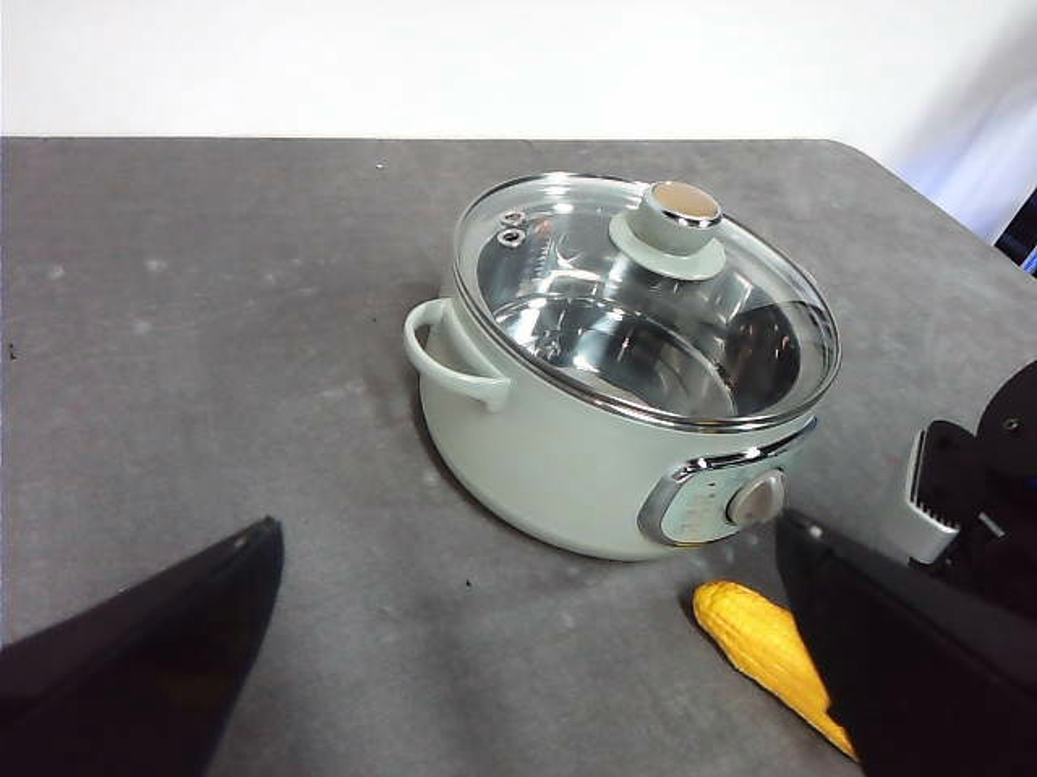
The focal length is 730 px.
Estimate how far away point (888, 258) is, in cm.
85.3
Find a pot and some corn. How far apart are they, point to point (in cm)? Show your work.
Pot: at (551, 470), depth: about 39.3 cm
Corn: at (762, 640), depth: about 39.9 cm
Gap in the image plane: about 14.7 cm
Depth gap = 39.9 - 39.3 = 0.6 cm
Straight-line distance = sqrt(gap in the image plane^2 + depth gap^2) = sqrt(14.7^2 + 0.6^2) = 14.7 cm
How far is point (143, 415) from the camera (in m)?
0.455
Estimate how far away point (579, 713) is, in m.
0.386
